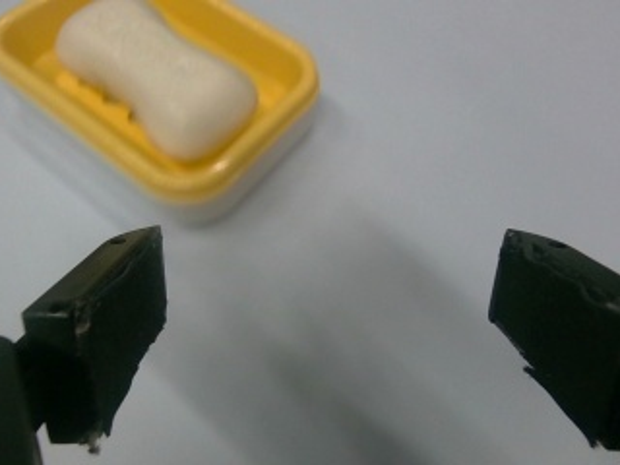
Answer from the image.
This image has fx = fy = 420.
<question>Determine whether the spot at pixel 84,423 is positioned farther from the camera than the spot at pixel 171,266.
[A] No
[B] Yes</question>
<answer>A</answer>
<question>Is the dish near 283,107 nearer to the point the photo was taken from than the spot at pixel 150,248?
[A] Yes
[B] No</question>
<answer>B</answer>
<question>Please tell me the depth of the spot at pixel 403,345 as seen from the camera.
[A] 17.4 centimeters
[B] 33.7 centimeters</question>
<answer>A</answer>
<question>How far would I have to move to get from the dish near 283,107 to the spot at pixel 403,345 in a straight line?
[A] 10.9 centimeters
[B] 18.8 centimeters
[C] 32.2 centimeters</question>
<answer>A</answer>
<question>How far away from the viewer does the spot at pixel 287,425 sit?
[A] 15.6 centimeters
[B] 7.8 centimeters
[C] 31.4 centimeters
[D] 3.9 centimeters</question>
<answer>A</answer>
